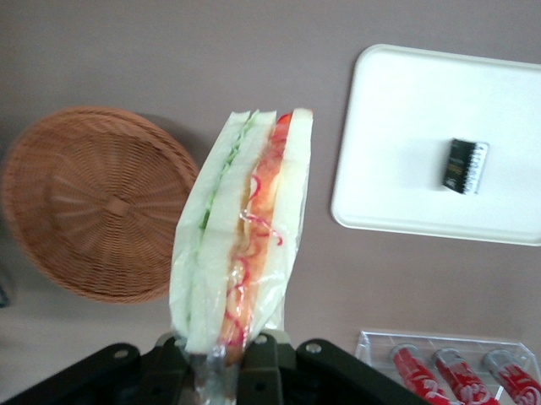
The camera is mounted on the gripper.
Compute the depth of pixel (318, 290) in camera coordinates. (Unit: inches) Pixel (318, 290) sits about 22.2 in away.
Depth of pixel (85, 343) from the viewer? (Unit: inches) Depth: 23.4 in.
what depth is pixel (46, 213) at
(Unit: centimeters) Pixel (46, 213) sits about 49.7 cm away.
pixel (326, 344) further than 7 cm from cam yep
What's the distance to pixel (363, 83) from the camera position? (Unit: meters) I'd say 0.462 m.
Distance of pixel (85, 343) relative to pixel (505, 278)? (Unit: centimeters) approx 75.3 cm
